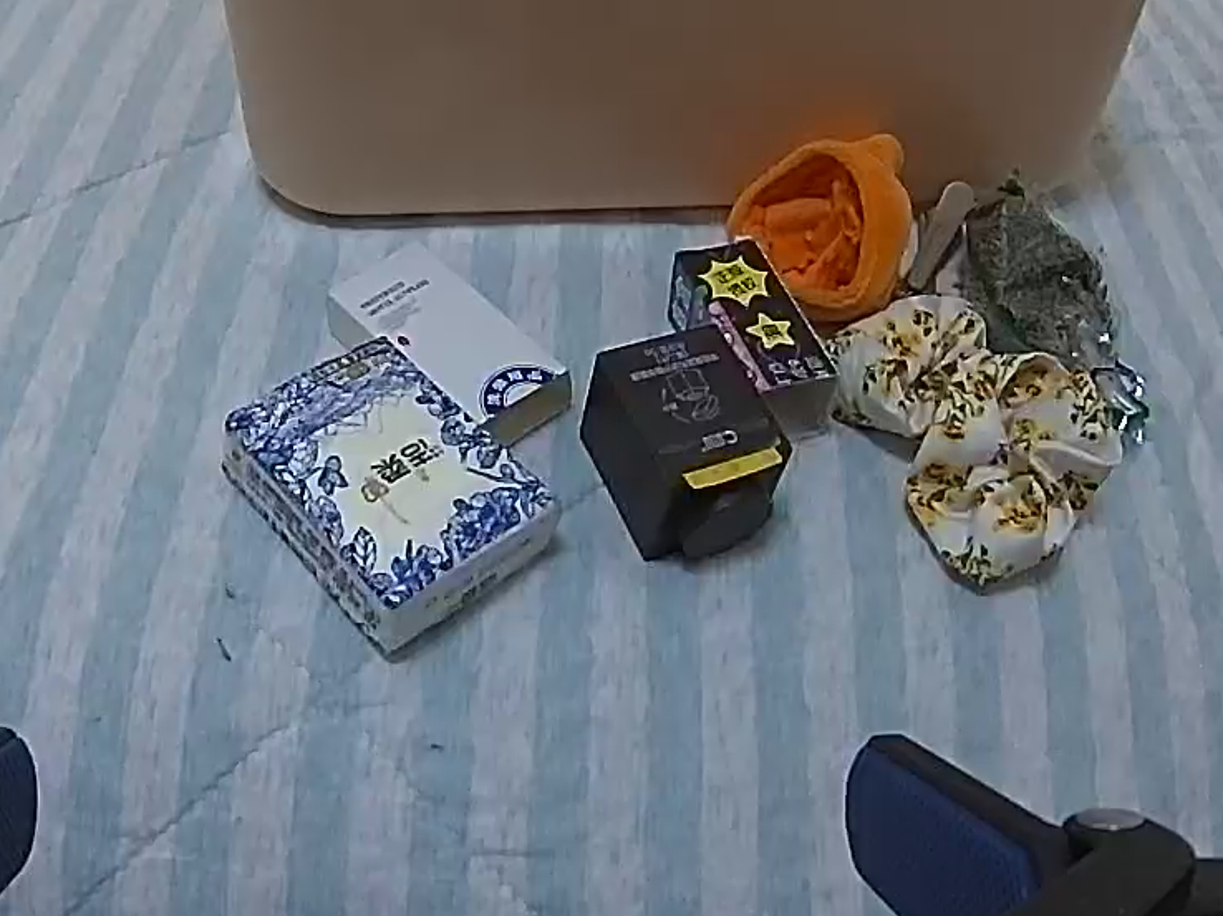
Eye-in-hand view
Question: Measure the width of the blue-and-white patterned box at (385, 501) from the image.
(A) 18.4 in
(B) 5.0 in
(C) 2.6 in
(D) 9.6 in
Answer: (C) 2.6 in

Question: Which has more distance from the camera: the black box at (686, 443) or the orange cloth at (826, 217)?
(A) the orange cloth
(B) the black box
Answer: (A) the orange cloth

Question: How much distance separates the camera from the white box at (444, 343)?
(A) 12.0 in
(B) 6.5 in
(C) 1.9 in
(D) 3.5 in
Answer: (A) 12.0 in

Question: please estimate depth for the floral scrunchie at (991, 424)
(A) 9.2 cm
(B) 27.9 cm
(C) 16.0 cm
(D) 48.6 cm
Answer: (B) 27.9 cm

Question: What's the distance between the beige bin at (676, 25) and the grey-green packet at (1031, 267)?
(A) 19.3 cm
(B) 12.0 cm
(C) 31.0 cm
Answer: (B) 12.0 cm

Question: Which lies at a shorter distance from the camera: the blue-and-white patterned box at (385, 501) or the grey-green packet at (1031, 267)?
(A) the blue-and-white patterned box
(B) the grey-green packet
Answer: (A) the blue-and-white patterned box

